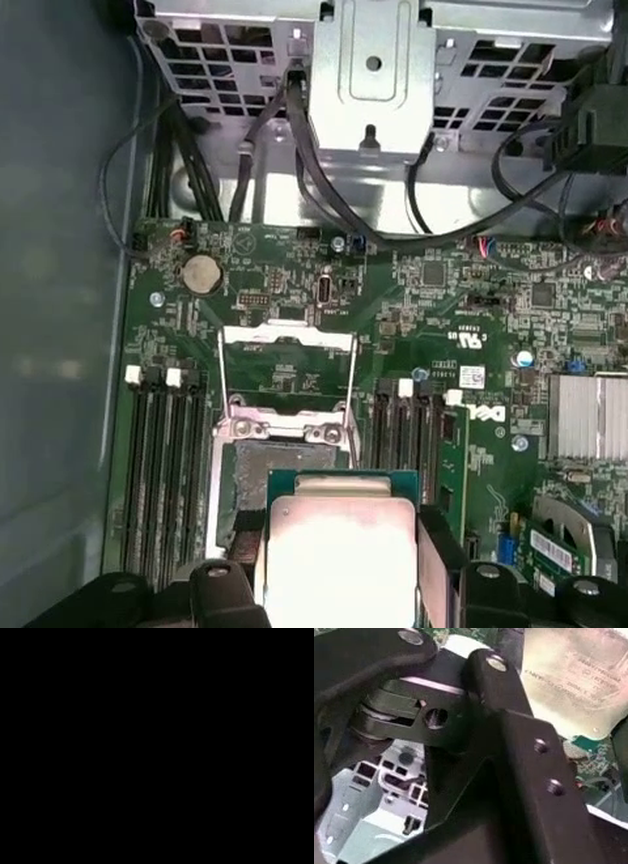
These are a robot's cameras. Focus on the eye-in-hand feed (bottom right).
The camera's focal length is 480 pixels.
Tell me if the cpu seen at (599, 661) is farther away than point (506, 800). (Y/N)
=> Y.
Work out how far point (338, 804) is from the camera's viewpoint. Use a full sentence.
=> The distance between the lens and point (338, 804) is 31.0 cm.
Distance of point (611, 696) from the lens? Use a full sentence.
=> From where the picture was taken, point (611, 696) is about 14.3 cm away.
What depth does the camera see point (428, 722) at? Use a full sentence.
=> In this image, the depth of point (428, 722) is roughly 10.7 cm.
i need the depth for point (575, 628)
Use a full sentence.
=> Looking through the camera, point (575, 628) is about 13.0 cm away.
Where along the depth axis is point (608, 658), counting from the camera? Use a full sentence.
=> From the viewpoint of this photo, point (608, 658) is 13.5 cm away.
